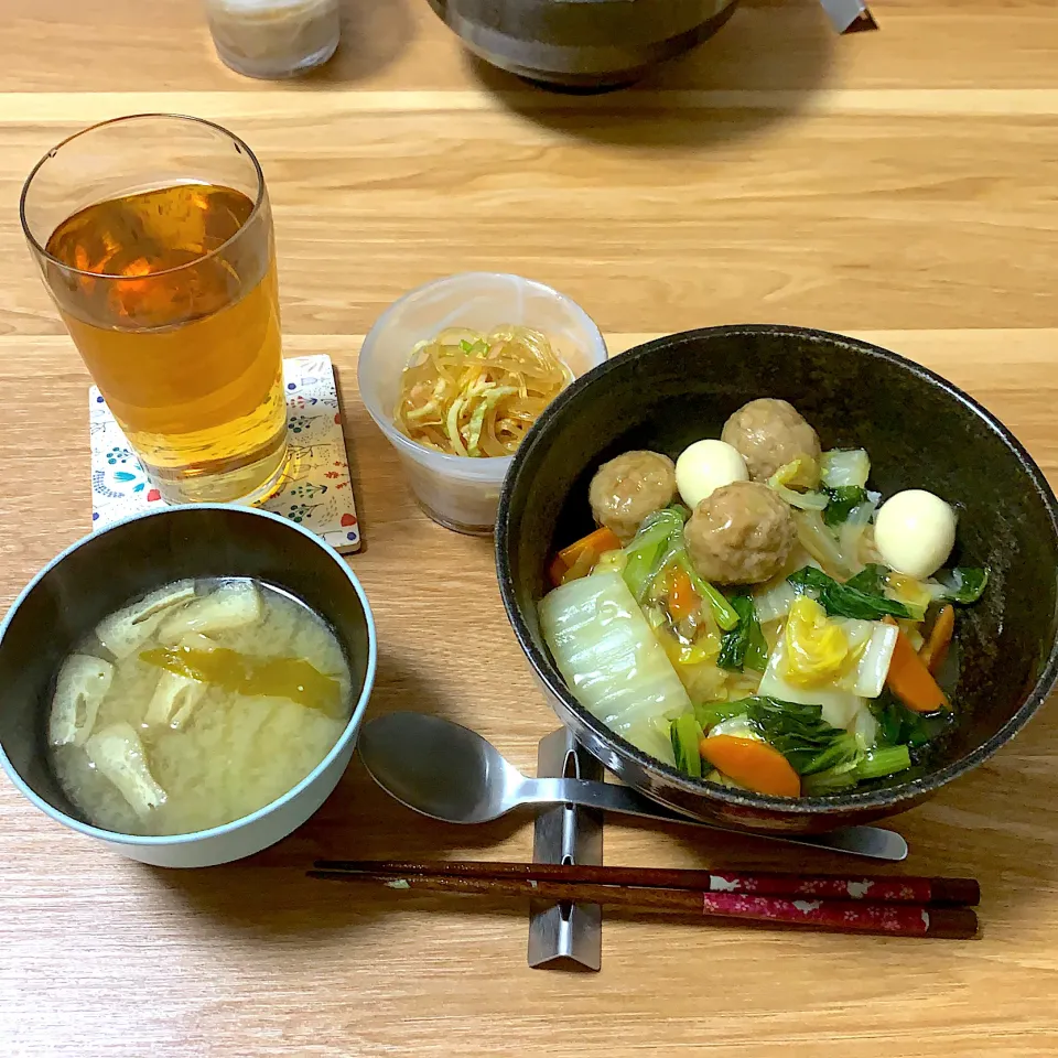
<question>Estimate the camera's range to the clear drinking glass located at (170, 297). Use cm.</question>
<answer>48.8 cm</answer>
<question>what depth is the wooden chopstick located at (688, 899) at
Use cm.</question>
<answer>47.1 cm</answer>
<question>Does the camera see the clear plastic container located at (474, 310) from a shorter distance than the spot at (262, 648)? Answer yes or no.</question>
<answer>no</answer>
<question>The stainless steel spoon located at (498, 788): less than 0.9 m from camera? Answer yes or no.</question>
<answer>yes</answer>
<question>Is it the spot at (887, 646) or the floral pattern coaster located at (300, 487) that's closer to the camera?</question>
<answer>the spot at (887, 646)</answer>
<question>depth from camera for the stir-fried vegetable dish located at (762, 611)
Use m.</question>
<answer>0.501 m</answer>
